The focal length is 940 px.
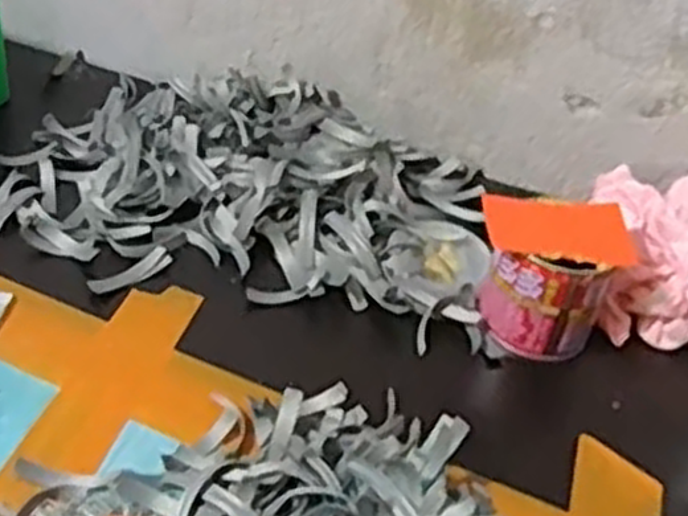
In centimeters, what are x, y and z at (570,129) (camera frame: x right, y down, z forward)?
(15.4, -9.1, 67.6)

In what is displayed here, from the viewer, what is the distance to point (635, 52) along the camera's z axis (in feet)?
2.064

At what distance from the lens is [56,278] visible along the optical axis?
0.567 metres

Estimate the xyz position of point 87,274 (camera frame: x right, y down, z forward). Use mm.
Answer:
(-158, 10, 571)

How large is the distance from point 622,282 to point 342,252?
0.167m

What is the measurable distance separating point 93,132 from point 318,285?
0.683 feet

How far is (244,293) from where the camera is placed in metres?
0.583

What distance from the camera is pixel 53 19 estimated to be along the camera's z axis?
2.426ft

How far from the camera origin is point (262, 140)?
63.6cm

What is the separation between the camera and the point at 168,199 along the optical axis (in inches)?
24.56

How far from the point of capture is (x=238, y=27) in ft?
2.295

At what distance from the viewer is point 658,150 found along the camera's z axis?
666mm

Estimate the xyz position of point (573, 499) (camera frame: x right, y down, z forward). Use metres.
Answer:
(0.112, 0.119, 0.511)

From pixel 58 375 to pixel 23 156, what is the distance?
0.200m

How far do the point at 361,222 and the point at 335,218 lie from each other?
0.017 m

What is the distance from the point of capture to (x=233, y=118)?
641mm
